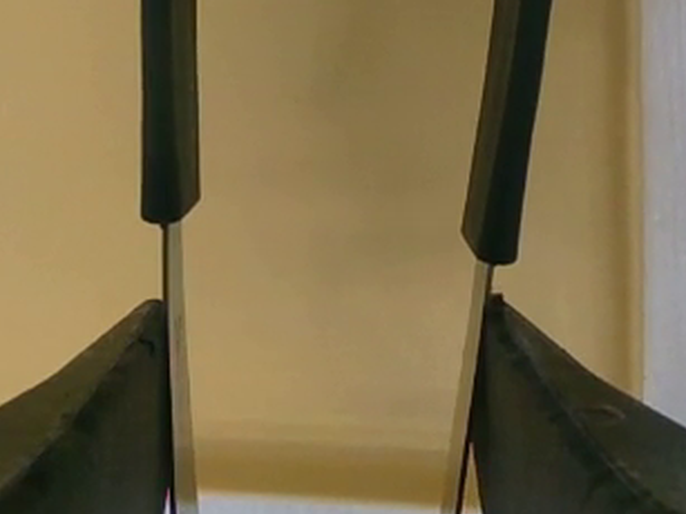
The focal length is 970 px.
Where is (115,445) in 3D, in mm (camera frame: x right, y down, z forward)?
(-24, 19, 101)

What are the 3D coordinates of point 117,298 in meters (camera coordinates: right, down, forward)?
(-0.058, 0.010, 0.248)

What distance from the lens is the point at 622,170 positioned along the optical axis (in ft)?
0.662

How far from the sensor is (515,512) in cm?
11.1

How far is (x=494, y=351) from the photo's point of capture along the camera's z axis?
12.3cm

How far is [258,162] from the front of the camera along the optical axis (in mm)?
221

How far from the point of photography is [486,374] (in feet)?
0.427

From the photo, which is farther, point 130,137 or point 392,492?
point 392,492

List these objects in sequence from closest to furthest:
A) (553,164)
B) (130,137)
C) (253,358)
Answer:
(553,164) → (130,137) → (253,358)

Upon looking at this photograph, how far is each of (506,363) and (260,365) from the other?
13.7cm

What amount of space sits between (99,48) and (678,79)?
12.6 cm

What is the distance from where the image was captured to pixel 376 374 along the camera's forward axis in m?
0.239

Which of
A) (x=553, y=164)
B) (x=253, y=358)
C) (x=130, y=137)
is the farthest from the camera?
(x=253, y=358)

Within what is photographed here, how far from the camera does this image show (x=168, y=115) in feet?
0.443

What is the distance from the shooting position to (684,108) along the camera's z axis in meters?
0.194

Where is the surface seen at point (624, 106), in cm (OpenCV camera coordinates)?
(5.7, -3.1, 19.5)

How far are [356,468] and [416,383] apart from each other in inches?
1.26

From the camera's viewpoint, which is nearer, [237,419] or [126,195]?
[126,195]

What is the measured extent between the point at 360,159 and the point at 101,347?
0.352ft

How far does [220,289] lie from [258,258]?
0.014m

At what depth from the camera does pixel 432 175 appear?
21.2 cm

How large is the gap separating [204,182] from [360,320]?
0.163 ft
